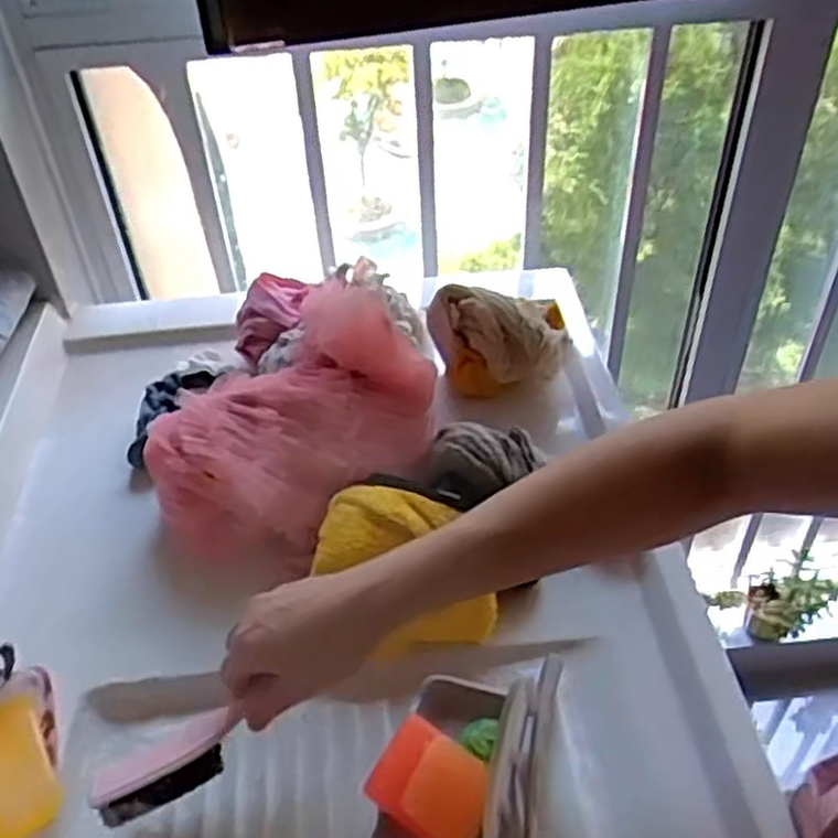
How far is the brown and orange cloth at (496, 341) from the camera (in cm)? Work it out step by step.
Opposite edges: (427, 328), (565, 328)
True size ≈ 12.8 cm
Size in pixels = 565 - 427 = 138 px
Focal length ≈ 860 px
Distance from the camera = focal length * true size / size in pixels = 860 * 12.8 / 138 = 79.8 cm
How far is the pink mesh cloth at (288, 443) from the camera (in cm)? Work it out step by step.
Opposite edges: (178, 534), (412, 341)
True size ≈ 25.1 cm
Size in pixels = sqrt((412 - 178)^2 + (534 - 341)^2) = 303 px
Distance from the camera = focal length * true size / size in pixels = 860 * 25.1 / 303 = 71.2 cm
